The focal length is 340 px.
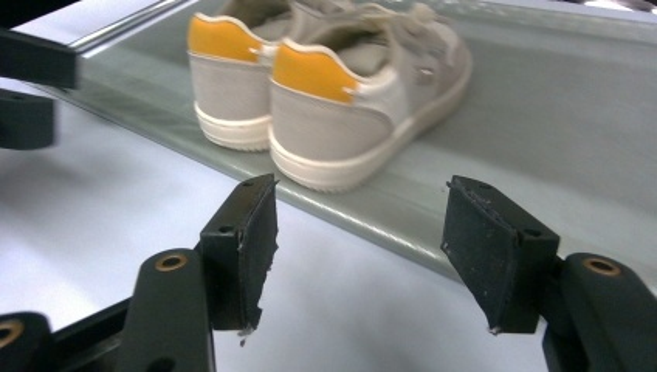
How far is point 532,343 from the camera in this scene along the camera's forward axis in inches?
4.79

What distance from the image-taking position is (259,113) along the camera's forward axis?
0.590 feet

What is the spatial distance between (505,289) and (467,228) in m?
0.019

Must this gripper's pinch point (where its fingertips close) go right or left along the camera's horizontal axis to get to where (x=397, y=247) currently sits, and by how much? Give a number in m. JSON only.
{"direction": "right", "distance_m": 0.022}

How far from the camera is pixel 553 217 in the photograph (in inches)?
6.13

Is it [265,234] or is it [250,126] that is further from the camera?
[250,126]

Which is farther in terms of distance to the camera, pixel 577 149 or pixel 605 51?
pixel 605 51

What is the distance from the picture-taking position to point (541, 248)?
6.8 centimetres

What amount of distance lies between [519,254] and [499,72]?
8.19 inches

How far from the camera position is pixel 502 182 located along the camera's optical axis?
17.2 centimetres

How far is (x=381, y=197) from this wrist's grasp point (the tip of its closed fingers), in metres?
0.061

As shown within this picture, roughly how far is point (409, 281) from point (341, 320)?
33 mm

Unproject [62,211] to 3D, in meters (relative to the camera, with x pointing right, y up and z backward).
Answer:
(-0.146, -0.014, -0.184)

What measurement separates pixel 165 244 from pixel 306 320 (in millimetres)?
82

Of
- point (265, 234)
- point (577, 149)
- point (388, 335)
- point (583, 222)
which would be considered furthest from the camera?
point (577, 149)

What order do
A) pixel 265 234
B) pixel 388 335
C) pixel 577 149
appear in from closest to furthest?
pixel 265 234 < pixel 388 335 < pixel 577 149

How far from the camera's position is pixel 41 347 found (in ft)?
0.173

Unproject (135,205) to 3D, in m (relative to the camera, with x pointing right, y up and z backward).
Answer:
(-0.106, -0.011, -0.184)

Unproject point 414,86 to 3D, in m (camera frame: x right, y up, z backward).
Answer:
(0.043, 0.049, -0.165)

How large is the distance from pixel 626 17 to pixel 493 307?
313mm

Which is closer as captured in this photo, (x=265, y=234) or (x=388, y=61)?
(x=265, y=234)

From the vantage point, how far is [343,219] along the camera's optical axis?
6.42 inches

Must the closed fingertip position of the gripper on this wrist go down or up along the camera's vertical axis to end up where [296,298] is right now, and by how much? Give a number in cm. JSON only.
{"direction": "down", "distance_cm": 4.1}

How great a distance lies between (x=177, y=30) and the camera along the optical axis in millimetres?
323

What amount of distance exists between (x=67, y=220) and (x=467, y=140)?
22.5 cm

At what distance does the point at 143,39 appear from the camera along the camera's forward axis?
1.032 ft

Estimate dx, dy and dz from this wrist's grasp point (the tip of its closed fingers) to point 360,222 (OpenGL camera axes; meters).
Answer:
(0.006, -0.011, -0.048)
